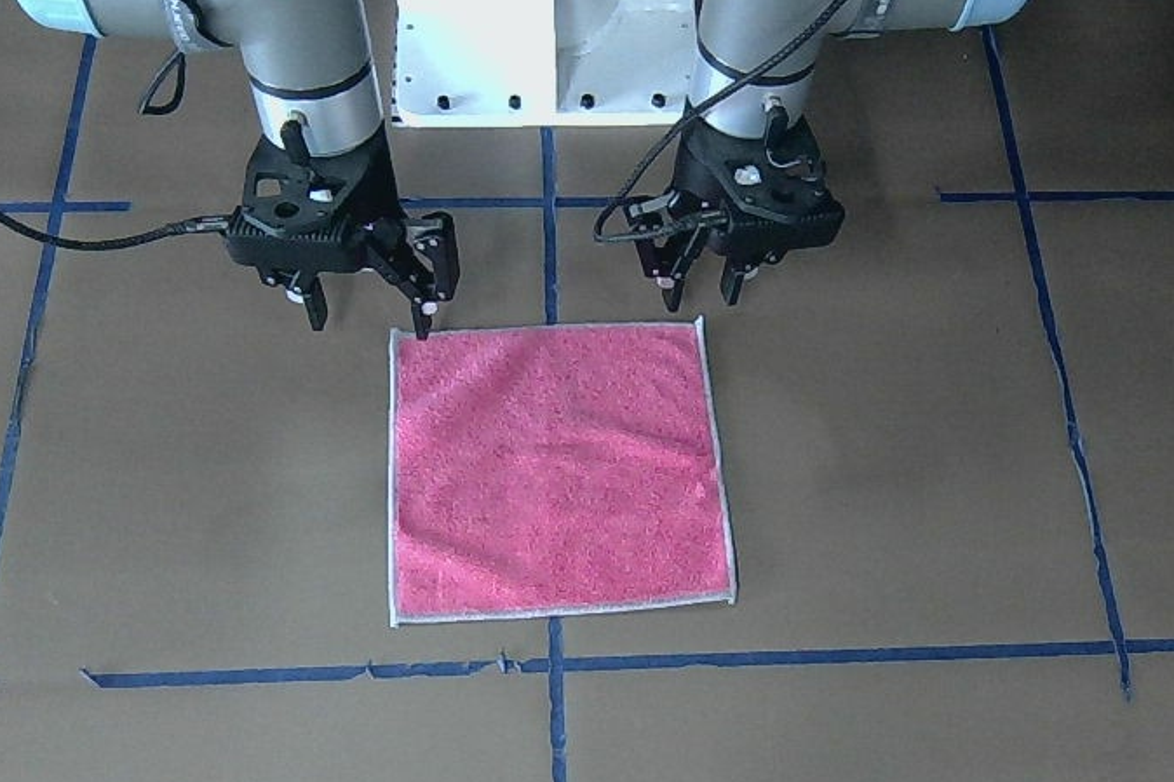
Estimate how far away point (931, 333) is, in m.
0.963
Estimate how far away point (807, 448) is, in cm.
91.6
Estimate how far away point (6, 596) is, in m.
0.840
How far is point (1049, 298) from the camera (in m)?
0.978
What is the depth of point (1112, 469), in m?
0.917
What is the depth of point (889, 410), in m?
0.927
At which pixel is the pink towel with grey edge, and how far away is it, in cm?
(539, 469), 88.8 cm
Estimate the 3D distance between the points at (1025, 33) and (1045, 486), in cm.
45.7
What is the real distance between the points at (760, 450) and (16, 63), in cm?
71.5
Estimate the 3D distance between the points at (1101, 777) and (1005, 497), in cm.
21.4
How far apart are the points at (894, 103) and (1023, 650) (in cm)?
50.8
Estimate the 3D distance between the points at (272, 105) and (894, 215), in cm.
52.1
